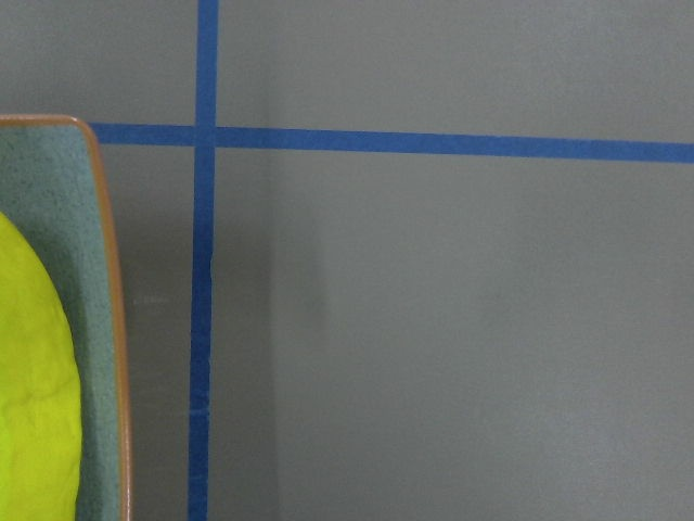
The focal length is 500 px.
> What is the true 3D distance from the point at (12, 301) to the point at (668, 201)?
roughly 0.302 m
> Could you work out the distance between the point at (547, 466) and the point at (579, 67)?
roughly 0.206 m
> what depth is the point at (477, 454) at
roughly 0.261 m
> How far off is the point at (303, 398) from whoever took this picture?
roughly 0.257 m
> What distance separates the point at (579, 67) from the camera?
roughly 0.256 m
> From this vantage point, how far off is the point at (547, 466)?
roughly 0.263 m
